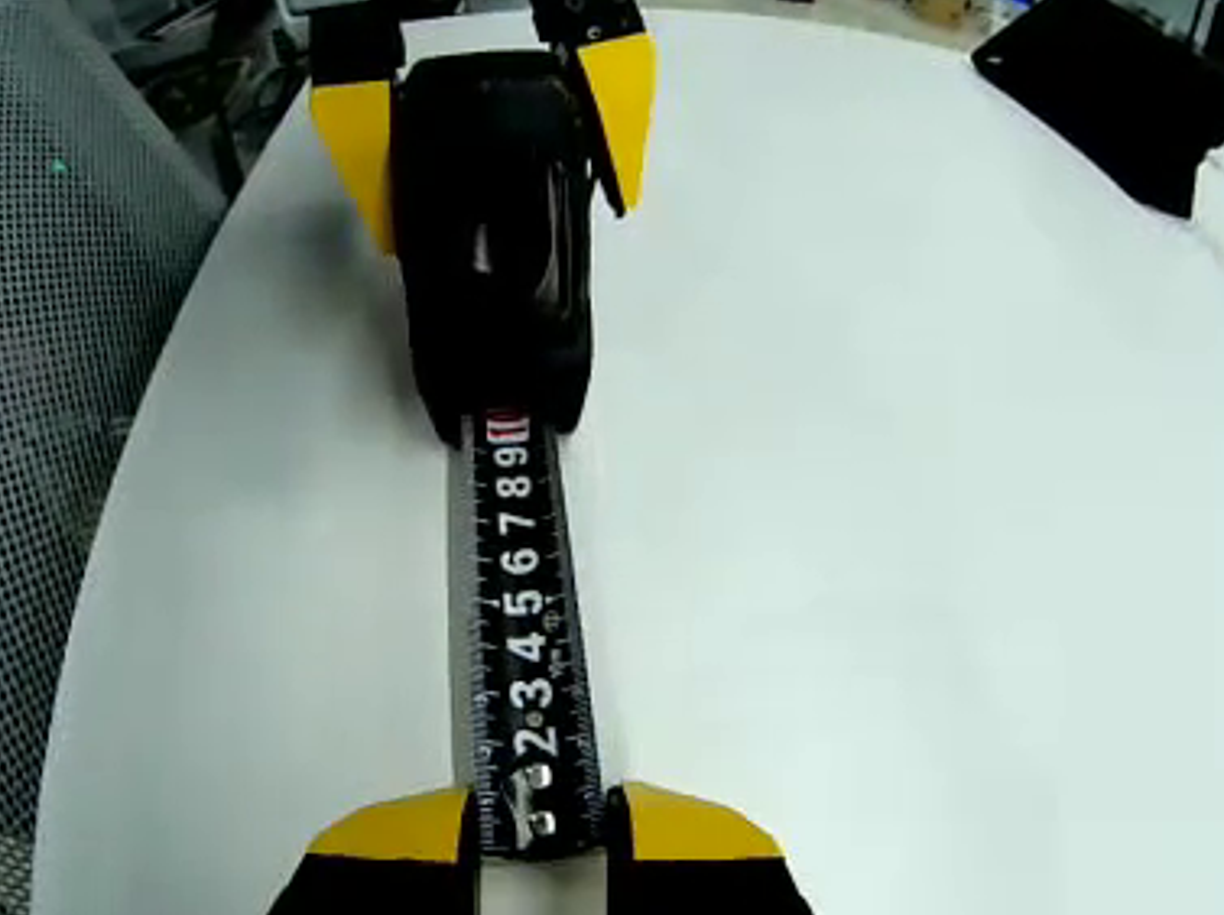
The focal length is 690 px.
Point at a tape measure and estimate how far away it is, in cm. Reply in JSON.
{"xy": [514, 569], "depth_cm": 14.6}
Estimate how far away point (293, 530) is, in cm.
16.6
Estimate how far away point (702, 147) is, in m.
0.29
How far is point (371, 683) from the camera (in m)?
0.14
